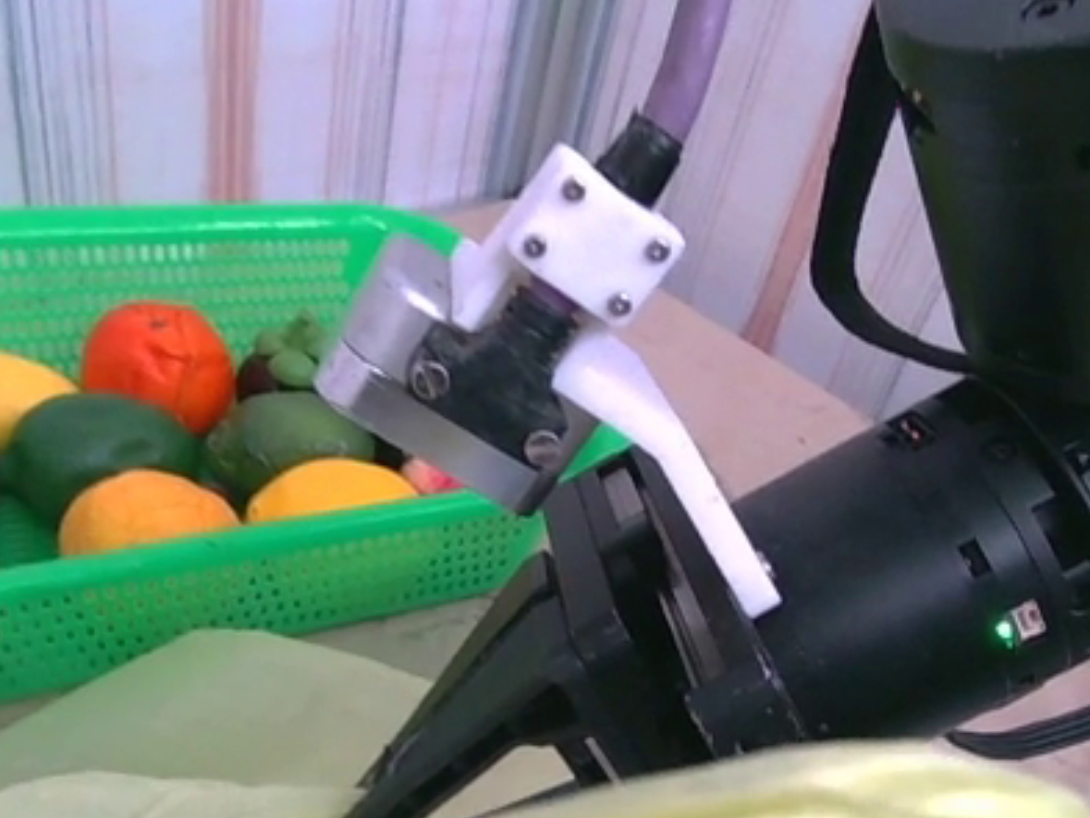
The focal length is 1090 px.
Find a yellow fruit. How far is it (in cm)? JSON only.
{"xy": [123, 511], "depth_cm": 43.2}
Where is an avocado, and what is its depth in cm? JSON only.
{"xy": [73, 442], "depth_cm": 46.9}
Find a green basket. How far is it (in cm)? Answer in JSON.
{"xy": [23, 278], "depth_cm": 53.3}
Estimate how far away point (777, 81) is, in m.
0.797
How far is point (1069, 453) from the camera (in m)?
0.173
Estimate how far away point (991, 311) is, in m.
0.162
